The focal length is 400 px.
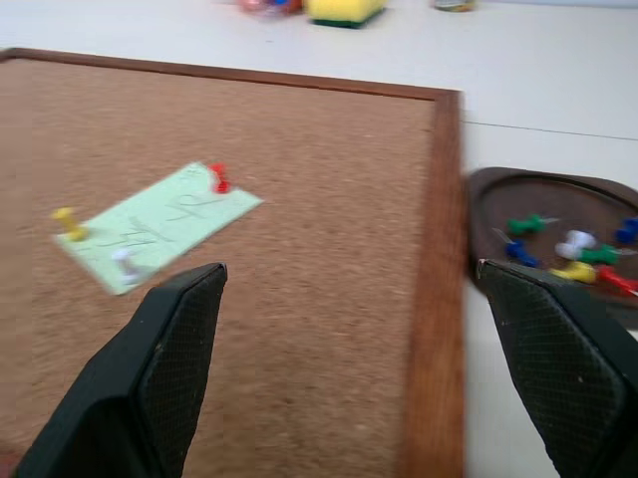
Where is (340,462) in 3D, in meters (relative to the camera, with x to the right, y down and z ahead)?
(0.007, 0.058, 0.101)

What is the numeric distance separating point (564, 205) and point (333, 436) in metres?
0.156

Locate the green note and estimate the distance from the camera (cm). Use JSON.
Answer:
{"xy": [156, 226], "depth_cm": 17.0}

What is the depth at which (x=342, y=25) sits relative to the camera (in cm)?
44.4

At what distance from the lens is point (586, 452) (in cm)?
6.3

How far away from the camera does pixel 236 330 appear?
0.429 ft

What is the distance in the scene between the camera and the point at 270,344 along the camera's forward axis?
0.416ft

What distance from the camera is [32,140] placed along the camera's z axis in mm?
228

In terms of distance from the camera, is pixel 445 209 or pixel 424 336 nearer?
pixel 424 336

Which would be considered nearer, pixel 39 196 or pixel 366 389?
pixel 366 389

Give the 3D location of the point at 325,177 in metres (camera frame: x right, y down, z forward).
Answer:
(0.006, -0.031, 0.198)

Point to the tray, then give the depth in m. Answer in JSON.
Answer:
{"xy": [542, 205], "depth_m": 0.185}

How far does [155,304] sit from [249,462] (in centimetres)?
5.5

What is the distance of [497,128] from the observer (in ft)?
0.881

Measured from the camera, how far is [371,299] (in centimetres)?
14.0

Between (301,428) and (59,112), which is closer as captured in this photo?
(301,428)

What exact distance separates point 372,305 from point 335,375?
0.099 feet

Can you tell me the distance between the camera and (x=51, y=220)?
6.86 inches

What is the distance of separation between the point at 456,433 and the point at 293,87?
0.248 metres
